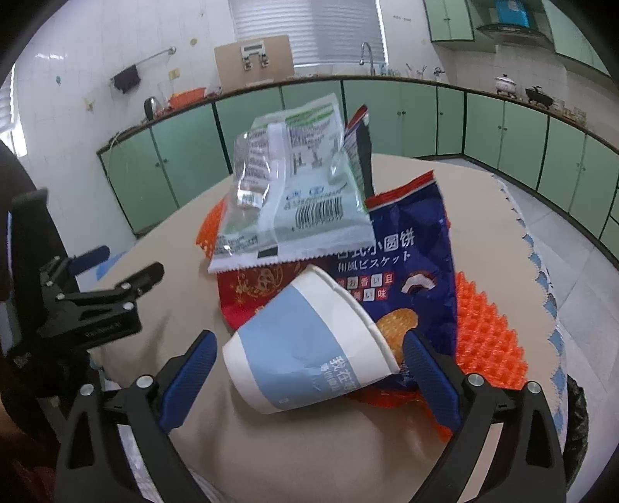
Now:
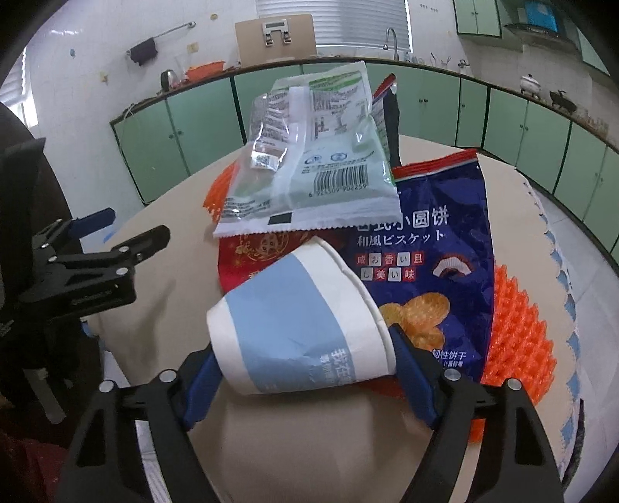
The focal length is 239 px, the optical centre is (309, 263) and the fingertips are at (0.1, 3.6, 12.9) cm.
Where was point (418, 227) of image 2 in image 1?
[389, 250]
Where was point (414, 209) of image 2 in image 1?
[385, 234]
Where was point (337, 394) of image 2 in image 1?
[334, 408]
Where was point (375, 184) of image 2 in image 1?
[349, 214]
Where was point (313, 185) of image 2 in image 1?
[295, 220]
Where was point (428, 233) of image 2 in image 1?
[397, 255]
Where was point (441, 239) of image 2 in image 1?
[408, 259]
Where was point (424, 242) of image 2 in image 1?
[394, 264]
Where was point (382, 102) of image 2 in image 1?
[355, 134]
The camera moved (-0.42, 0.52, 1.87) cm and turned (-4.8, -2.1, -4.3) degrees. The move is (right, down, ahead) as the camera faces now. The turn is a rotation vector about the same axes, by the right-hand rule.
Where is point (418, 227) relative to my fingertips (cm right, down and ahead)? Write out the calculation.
In image 1: (389, 250)
Lens distortion: too large to triangulate
Estimated depth ~ 12.1 cm
Right of the camera ~ 6.0 cm
Down from the camera ~ -2.0 cm
Offset = (right, down, depth) - fingertips = (6.0, -2.0, 12.1) - (0.1, 3.6, 12.9) = (5.9, -5.6, -0.8) cm
Between the fingers? no
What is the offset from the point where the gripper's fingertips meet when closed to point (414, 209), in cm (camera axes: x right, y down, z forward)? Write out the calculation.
In image 1: (385, 234)
Lens distortion: too large to triangulate
Estimated depth ~ 12.4 cm
Right of the camera ~ 6.0 cm
Down from the camera ~ -3.1 cm
Offset = (right, down, depth) - fingertips = (6.0, -3.1, 12.4) - (0.1, 3.6, 12.9) = (5.9, -6.7, -0.5) cm
Between the fingers? no
